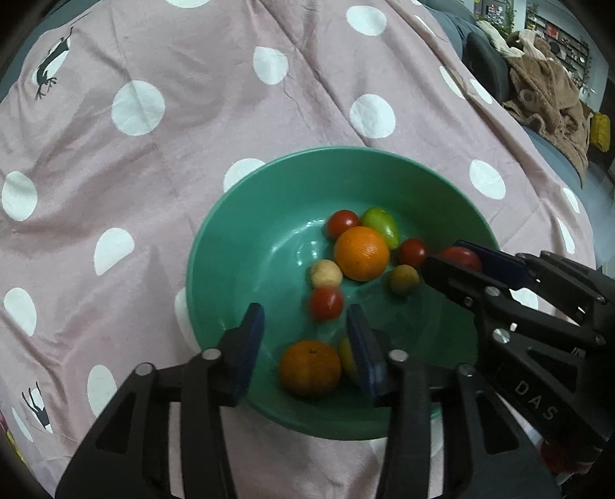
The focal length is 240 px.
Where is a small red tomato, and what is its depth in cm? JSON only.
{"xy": [326, 303], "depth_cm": 16.3}
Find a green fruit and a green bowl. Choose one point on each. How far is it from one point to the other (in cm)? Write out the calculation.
Green fruit: pixel (381, 227), depth ≈ 19.7 cm
Green bowl: pixel (215, 246), depth ≈ 15.4 cm
Offset in the image plane ≈ 12.8 cm
Depth offset = 19.7 − 15.4 = 4.3 cm
Distance = √(offset in the image plane² + depth offset²) = √(12.8² + 4.3²) = 13.5 cm
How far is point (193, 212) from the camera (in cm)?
26.6
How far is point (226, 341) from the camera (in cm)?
8.8
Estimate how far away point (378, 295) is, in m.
0.192
